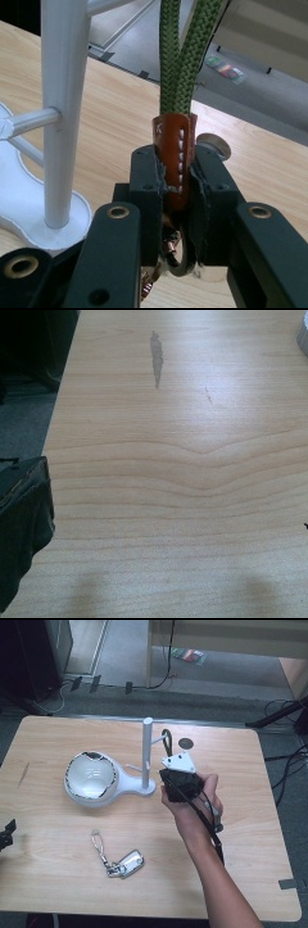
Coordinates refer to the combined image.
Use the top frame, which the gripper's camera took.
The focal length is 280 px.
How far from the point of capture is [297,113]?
5.956 ft

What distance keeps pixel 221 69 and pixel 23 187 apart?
187.8 centimetres

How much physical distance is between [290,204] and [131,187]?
12.35 inches

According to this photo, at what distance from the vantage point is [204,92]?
1685 millimetres

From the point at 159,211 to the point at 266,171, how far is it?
32.1 cm

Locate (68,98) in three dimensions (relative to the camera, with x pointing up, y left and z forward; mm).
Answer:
(27, 41, 134)

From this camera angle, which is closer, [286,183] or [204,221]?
[204,221]

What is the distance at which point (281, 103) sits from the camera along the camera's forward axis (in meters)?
1.85

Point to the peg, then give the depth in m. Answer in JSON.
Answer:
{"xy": [26, 121], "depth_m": 0.101}

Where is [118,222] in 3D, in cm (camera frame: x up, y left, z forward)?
(-1.7, 0.8, 6.7)

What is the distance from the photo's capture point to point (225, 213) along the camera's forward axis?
77 mm

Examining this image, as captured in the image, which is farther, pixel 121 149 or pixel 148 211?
pixel 121 149

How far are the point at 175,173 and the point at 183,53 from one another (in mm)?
38

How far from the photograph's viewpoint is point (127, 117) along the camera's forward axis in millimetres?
361

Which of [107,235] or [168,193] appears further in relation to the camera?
[168,193]

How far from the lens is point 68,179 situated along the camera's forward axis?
185 mm

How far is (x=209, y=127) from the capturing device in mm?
393

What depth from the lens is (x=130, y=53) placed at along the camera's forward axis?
1.77 metres
